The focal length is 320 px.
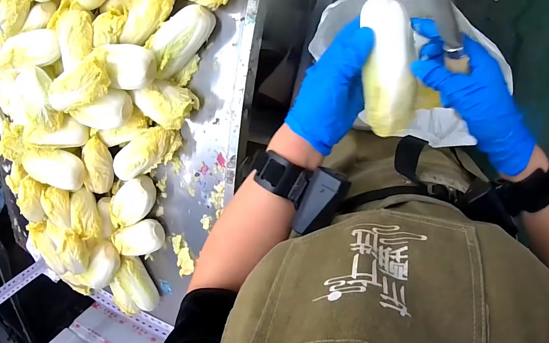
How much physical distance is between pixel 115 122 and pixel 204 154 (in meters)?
0.176

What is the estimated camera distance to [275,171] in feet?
1.008

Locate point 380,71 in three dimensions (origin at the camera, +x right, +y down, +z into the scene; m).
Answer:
(0.098, -0.096, 0.276)

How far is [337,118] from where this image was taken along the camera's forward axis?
30.0cm

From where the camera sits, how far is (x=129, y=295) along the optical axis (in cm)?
68.1

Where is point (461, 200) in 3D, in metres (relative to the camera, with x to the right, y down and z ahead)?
(0.200, 0.029, 0.296)

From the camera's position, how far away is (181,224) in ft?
2.118

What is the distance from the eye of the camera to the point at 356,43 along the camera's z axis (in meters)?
0.270

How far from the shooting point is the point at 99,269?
61.6 cm

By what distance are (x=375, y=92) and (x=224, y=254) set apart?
0.224 metres

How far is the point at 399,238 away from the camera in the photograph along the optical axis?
21.0 cm

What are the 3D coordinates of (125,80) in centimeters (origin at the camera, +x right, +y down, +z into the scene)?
(-24.4, -14.9, 45.7)

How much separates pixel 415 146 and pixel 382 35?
0.160 metres

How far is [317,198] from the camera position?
0.294m

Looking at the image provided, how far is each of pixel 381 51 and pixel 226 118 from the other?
13.07 inches

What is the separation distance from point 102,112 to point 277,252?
0.429m

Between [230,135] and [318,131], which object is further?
[230,135]

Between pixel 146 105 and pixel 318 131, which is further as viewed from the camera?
pixel 146 105

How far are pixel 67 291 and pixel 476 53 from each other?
6.561ft

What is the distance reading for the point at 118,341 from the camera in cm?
106.6
